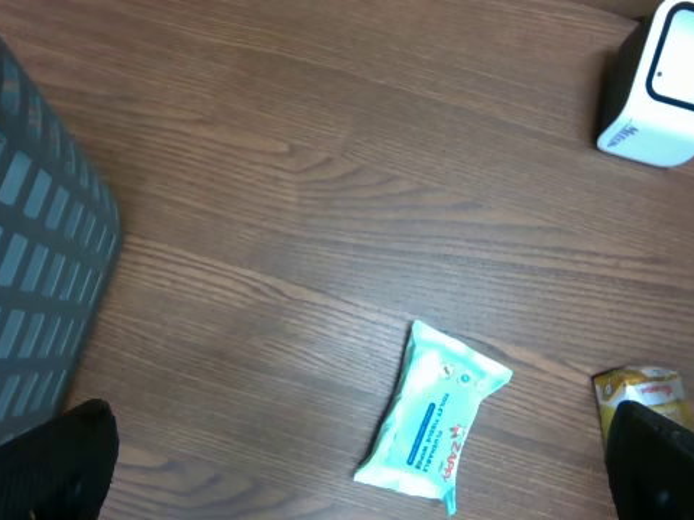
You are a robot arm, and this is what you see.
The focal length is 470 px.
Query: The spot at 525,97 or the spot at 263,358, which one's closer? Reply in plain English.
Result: Of the spot at 263,358 and the spot at 525,97, the one in front from the camera's view is the spot at 263,358.
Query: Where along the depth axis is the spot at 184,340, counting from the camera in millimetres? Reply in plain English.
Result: The spot at 184,340 is at a depth of 389 mm.
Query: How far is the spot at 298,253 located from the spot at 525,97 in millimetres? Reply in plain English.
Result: The straight-line distance between the spot at 298,253 and the spot at 525,97 is 273 mm.
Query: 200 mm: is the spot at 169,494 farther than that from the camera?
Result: yes
